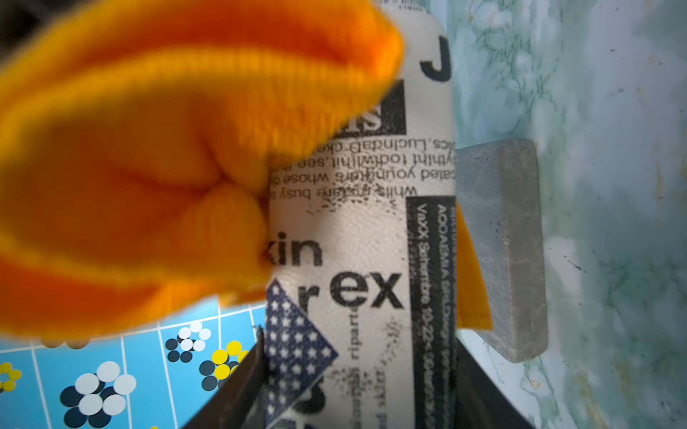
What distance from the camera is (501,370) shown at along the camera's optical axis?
247 mm

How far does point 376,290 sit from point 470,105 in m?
0.230

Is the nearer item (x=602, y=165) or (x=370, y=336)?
(x=370, y=336)

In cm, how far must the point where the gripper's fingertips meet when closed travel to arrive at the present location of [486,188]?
14.8

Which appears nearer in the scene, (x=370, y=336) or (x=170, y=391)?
(x=370, y=336)

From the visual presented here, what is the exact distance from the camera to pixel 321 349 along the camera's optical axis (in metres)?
0.063

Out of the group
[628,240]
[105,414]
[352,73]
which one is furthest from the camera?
[105,414]

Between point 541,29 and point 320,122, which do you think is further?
point 541,29

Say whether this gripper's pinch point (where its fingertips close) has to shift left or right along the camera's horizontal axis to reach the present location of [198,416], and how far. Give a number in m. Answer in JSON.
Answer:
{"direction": "left", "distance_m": 0.035}

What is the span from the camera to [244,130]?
53 millimetres

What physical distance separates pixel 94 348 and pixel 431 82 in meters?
0.789

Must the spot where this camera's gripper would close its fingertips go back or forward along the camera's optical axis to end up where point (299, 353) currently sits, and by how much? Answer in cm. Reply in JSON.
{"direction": "back", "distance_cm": 3.1}

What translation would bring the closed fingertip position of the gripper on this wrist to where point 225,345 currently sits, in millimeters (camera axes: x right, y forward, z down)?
(-313, 481, 273)

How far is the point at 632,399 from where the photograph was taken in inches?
5.57

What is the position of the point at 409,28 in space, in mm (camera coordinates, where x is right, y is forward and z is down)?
(15, 69, -47)

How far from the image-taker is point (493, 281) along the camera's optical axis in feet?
0.631

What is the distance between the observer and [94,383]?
508 mm

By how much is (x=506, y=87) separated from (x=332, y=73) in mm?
199

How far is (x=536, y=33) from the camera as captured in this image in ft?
0.540

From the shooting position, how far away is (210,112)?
1.96 inches

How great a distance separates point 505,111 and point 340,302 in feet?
0.682

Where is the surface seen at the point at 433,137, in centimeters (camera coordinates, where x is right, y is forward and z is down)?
(2.2, 6.7, -1.7)

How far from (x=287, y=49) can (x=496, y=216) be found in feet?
0.589

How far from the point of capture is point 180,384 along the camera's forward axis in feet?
1.813

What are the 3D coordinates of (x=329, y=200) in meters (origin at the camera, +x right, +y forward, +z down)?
(-0.007, 0.065, -0.001)

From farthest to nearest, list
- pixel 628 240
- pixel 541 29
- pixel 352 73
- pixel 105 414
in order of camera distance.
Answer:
pixel 105 414 > pixel 541 29 > pixel 628 240 > pixel 352 73

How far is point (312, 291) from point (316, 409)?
2.9cm
